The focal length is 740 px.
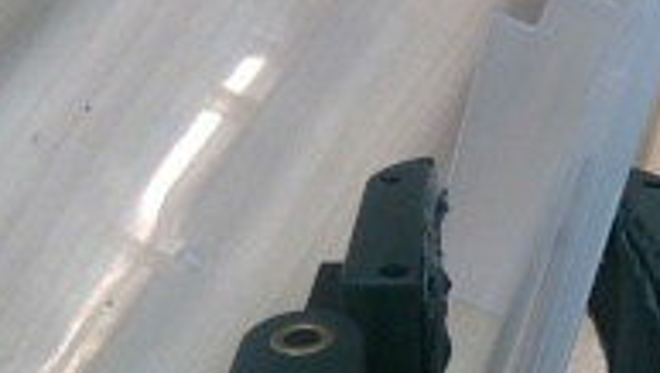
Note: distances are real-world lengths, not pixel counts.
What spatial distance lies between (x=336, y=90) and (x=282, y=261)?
0.180 feet

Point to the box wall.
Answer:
(627, 46)

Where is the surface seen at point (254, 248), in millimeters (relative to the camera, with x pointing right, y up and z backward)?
(-18, -15, -188)

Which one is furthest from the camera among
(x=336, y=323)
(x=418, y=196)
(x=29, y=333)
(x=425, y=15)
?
(x=425, y=15)

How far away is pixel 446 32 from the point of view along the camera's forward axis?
22.6 centimetres

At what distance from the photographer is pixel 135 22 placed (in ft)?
0.742

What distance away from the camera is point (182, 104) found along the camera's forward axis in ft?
0.693

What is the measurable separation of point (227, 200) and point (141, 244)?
23 millimetres

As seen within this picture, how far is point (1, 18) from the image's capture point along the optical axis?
227mm

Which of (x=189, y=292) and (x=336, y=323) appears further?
(x=189, y=292)

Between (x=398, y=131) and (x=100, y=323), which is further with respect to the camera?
(x=398, y=131)

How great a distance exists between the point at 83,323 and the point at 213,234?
0.035 meters

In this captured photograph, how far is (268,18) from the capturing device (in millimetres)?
227

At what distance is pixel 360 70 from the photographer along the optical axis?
21.8cm

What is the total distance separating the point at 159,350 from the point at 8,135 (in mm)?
72

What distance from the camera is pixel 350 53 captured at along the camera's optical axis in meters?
0.221

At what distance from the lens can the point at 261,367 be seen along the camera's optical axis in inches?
2.86

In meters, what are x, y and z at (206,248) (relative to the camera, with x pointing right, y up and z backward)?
(-0.029, -0.015, -0.189)
